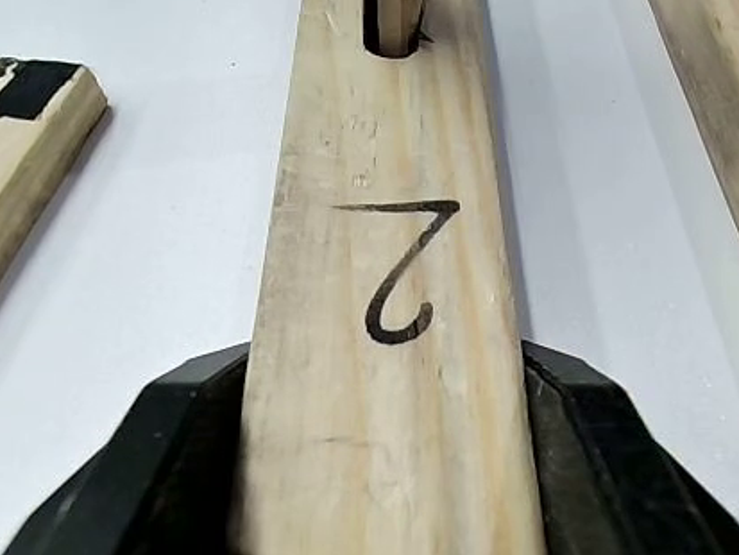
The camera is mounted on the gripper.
pixel (680, 425) depth from viewpoint (metres) ... 0.092
measured distance pixel (204, 382) to pixel (680, 425) (metres) ... 0.080
lens-to-pixel (612, 51) distance (metres) ... 0.143
depth to pixel (458, 303) (metres) ... 0.084
pixel (31, 235) depth value (metres) ... 0.124
